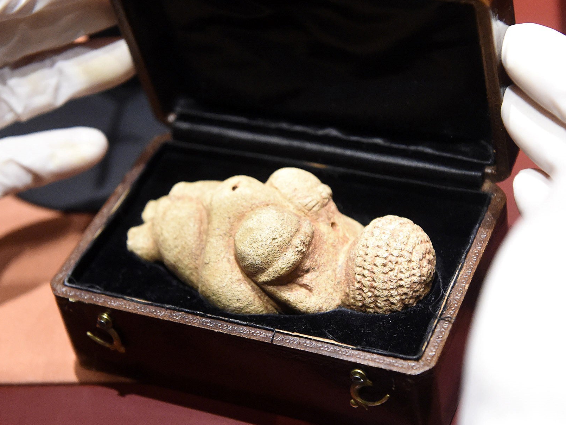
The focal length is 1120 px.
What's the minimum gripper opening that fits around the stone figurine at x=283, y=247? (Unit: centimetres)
approx. 5.0 cm
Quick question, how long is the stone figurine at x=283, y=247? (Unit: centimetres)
approx. 10.5 cm
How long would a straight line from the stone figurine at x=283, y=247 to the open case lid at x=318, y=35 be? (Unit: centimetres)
approx. 8.3 cm
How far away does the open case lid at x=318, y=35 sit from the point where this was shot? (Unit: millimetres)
approx. 410 mm
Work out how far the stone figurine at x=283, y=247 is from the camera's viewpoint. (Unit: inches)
approx. 14.8 in
